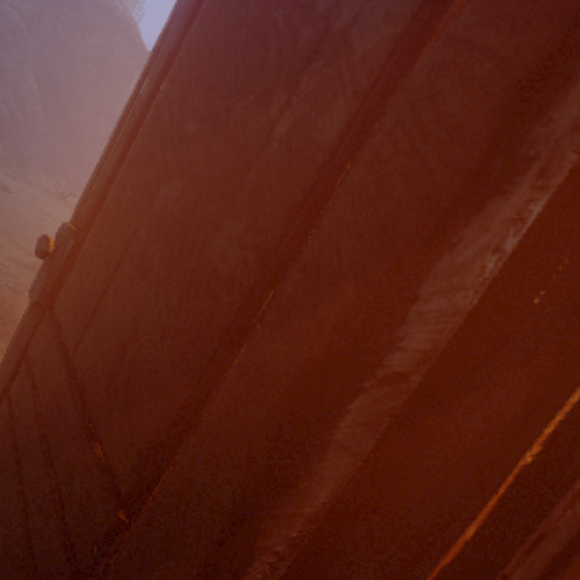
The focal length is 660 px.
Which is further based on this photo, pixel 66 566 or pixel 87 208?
pixel 87 208

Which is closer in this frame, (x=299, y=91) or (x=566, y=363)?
(x=566, y=363)

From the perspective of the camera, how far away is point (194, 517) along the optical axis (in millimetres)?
877

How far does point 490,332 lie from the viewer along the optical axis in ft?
2.72

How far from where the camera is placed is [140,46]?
35960 mm

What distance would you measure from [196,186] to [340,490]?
774 mm

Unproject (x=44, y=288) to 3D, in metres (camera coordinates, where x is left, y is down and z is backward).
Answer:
(0.78, -0.01, -2.01)

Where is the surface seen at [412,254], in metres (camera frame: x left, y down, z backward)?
(-0.13, -0.03, -0.79)

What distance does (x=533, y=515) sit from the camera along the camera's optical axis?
0.69 meters

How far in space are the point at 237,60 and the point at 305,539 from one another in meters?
1.05

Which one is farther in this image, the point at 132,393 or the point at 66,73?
the point at 66,73

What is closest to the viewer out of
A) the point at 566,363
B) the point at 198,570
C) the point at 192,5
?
the point at 566,363

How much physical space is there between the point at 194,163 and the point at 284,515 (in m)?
0.87

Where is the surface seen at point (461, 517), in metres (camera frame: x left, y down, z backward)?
(-0.18, 0.24, -0.72)

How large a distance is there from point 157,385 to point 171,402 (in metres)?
0.08

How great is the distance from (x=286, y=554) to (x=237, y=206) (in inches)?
24.2

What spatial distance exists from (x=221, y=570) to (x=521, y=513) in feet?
1.14

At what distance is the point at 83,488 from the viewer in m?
1.20

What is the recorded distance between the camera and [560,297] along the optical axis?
2.57ft

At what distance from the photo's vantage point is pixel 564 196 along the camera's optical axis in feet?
2.78

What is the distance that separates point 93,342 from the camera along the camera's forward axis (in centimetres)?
150

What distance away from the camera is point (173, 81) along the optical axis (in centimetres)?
182

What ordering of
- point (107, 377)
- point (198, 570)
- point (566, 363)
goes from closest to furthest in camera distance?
point (566, 363) → point (198, 570) → point (107, 377)
